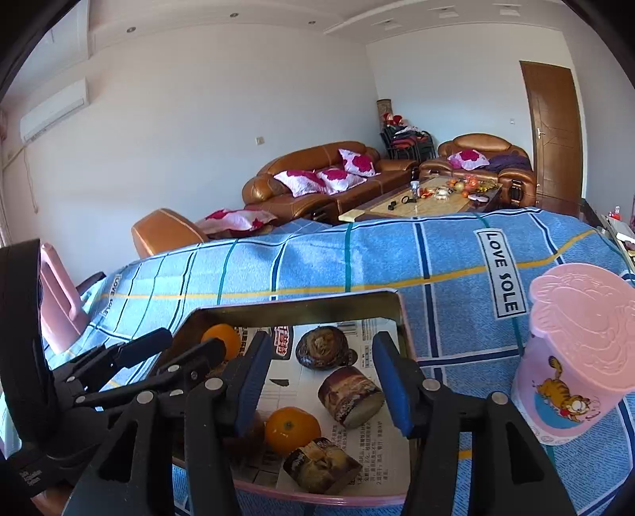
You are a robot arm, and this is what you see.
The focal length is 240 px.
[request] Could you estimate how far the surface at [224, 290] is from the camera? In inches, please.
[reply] 11.0 inches
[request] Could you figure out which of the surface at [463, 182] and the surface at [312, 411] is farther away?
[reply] The surface at [463, 182]
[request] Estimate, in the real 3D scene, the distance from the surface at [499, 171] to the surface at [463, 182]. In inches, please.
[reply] 54.8 inches
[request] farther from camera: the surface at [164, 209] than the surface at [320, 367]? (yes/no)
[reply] Yes
